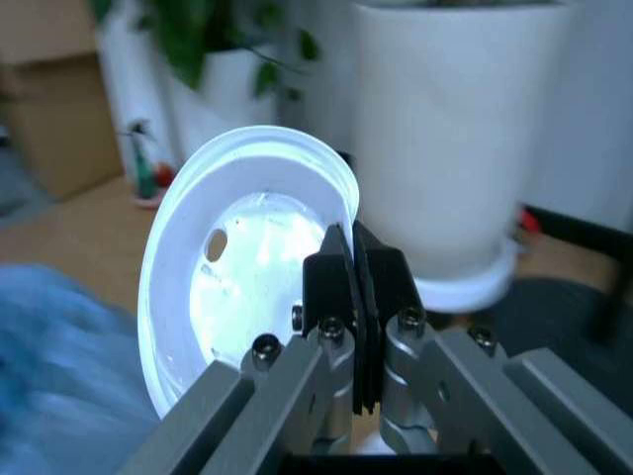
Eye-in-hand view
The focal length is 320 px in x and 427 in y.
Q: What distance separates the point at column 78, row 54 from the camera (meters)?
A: 1.200
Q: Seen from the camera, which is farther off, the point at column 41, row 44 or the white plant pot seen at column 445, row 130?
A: point at column 41, row 44
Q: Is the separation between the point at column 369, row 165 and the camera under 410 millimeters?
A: no
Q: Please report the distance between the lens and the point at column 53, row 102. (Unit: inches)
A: 47.3
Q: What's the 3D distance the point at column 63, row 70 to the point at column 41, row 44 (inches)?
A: 3.9
